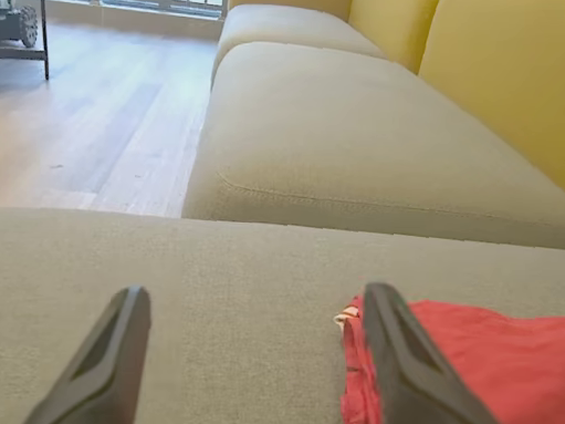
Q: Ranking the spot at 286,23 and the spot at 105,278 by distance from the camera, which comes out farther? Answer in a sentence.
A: The spot at 286,23 sits farther back.
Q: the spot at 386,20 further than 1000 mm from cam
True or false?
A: true
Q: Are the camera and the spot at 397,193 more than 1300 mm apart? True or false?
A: false
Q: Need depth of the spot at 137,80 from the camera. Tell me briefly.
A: 2476 mm, roughly.
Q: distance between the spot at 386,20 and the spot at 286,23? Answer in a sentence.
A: My estimate is 372 mm.
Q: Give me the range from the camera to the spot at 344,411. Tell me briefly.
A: 279 mm.
